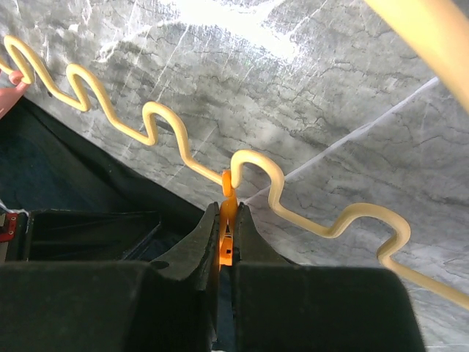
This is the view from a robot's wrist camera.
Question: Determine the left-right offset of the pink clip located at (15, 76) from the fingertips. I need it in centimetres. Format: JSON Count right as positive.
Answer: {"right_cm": -14.7}

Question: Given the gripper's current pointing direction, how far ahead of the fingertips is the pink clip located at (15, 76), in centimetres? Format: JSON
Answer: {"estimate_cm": 9.1}

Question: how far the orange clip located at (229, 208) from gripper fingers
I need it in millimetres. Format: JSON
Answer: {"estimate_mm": 17}

